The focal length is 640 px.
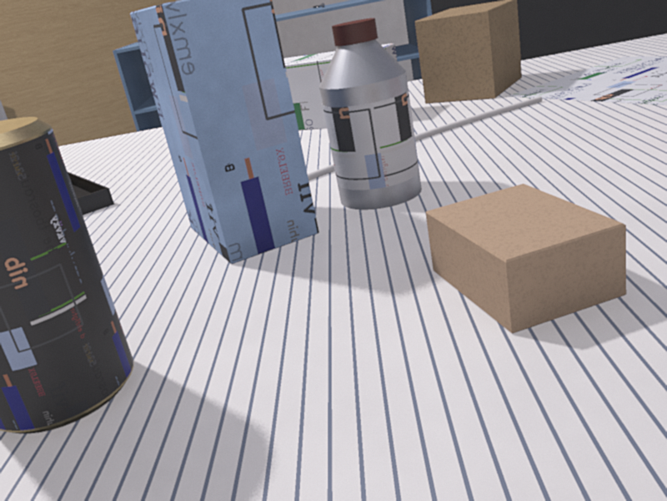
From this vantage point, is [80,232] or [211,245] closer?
[80,232]

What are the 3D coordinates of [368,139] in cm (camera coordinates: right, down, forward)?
(2.4, -7.5, 43.3)

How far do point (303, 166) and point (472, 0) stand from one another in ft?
6.275

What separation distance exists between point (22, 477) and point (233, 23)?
255 millimetres

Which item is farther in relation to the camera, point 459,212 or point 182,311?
point 182,311

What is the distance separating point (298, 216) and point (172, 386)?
16.4cm

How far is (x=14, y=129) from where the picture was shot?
0.788 ft

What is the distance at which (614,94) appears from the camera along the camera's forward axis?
635 millimetres

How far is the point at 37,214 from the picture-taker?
9.64 inches

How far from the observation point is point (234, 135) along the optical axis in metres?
0.384

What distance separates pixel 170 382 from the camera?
0.947ft

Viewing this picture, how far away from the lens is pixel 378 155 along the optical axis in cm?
43.7

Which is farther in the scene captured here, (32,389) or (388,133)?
(388,133)

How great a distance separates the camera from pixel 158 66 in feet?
1.320

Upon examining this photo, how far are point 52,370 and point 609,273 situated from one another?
0.238 metres

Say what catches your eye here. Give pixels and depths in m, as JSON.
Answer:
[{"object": "bottle", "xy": [369, 121], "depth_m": 0.428}, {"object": "box", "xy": [228, 122], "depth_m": 0.380}]

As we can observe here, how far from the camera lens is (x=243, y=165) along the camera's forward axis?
39.1cm

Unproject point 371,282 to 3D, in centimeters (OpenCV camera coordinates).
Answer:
(2.1, 1.7, 34.6)
